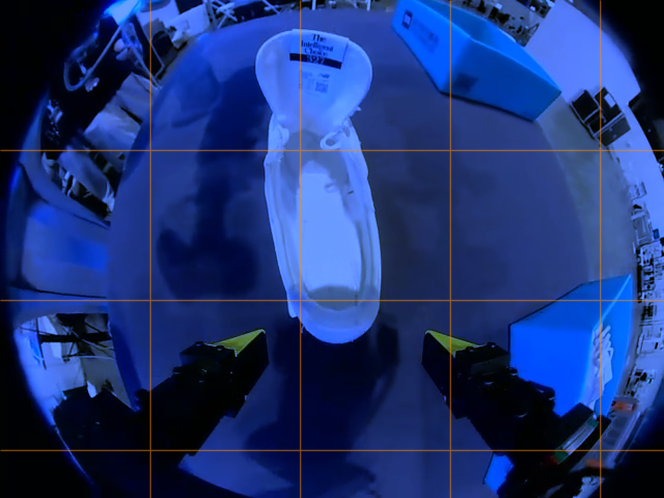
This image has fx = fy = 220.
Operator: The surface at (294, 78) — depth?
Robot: 11.3 cm
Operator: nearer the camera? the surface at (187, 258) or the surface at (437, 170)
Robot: the surface at (187, 258)
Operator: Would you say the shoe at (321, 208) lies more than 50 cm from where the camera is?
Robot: nope
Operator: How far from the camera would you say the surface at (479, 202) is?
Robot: 25.9 cm
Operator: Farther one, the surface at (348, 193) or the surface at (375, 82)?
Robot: the surface at (375, 82)
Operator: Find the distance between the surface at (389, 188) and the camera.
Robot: 25.3 cm
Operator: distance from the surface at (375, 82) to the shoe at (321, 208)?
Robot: 27.0 cm
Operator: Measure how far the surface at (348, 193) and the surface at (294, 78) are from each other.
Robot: 12.7 cm
